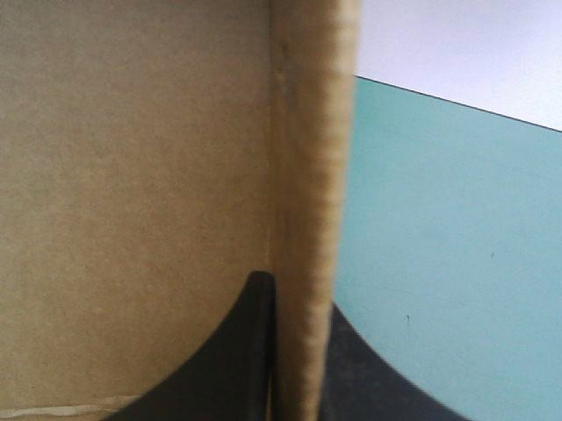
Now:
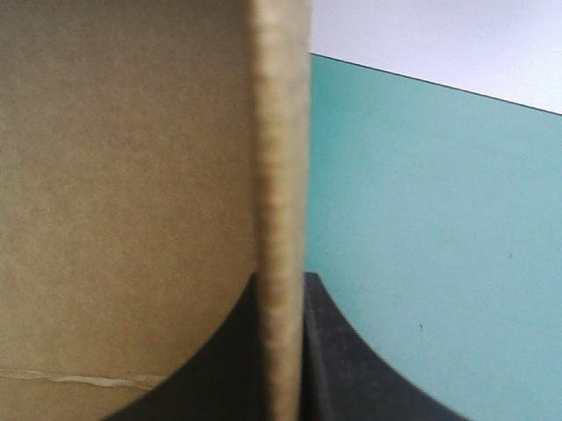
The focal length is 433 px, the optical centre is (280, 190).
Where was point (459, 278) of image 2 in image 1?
[445, 274]
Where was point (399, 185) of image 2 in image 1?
[392, 188]
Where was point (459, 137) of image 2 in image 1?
[450, 145]
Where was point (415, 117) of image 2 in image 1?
[410, 126]
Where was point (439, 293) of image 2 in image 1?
[426, 288]
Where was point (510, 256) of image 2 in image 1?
[493, 256]
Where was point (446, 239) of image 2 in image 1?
[434, 239]
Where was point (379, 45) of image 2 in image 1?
[379, 58]
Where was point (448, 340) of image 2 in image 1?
[433, 331]
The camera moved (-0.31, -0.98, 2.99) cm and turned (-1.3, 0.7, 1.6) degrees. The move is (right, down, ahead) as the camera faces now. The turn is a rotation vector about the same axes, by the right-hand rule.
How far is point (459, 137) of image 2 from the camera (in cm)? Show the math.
Same point in image 1: (450, 145)
Lens distortion: small
Corrected for the turn = (450, 145) rotated by (1.3, -0.7, -1.6) degrees = (443, 131)
Disparity in x = 443 - 459 = -16 px
Pixels from centre = 443 - 280 = 163 px
Depth = (focal length * move right - pixels from centre * move ahead) / disparity = (433 * (-0.31) - 163 * 2.99) / (-16) = (-134.23 - 487.37) / (-16) = -621.6 / (-16) = 38.9 cm
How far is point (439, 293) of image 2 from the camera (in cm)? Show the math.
Same point in image 1: (426, 288)
Lens distortion: small
Corrected for the turn = (426, 288) rotated by (1.3, -0.7, -1.6) degrees = (422, 273)
Disparity in y = 273 - 293 = -20 px
Pixels from centre = 273 - 190 = 83 px
Depth = (focal length * move down - pixels from centre * move ahead) / disparity = (433 * (-0.98) - 83 * 2.99) / (-20) = (-424.34 - 248.17) / (-20) = -672.51 / (-20) = 33.6 cm
